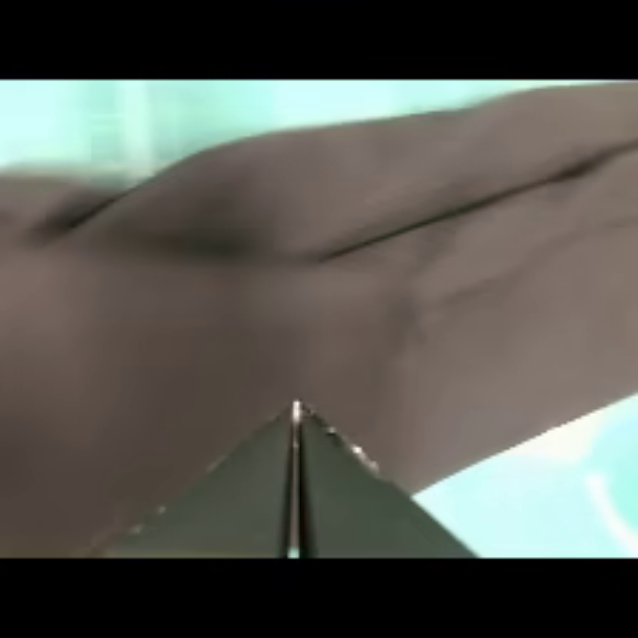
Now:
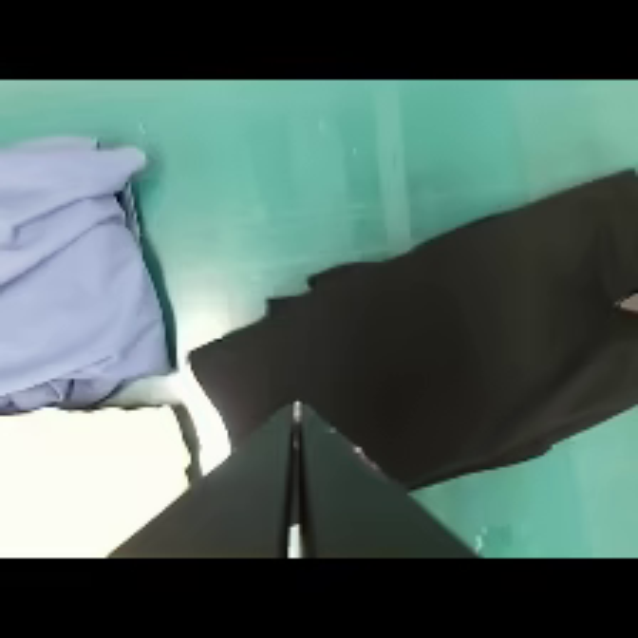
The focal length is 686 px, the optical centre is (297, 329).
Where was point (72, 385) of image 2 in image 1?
out of view
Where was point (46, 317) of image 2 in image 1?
out of view
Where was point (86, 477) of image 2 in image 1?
out of view
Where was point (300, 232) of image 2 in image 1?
out of view
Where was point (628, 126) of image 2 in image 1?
out of view
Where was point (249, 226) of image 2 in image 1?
out of view
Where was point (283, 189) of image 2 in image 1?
out of view
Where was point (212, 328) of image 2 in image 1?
out of view
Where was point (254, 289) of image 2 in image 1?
out of view
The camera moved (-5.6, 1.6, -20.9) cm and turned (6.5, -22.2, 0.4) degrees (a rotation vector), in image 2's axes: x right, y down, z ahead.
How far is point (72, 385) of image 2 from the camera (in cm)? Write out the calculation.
Match in image 1: out of view, so can't triangulate
Estimated depth ≈ 44.1 cm
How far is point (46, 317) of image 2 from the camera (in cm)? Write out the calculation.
Match in image 1: out of view, so can't triangulate
Estimated depth ≈ 40.2 cm
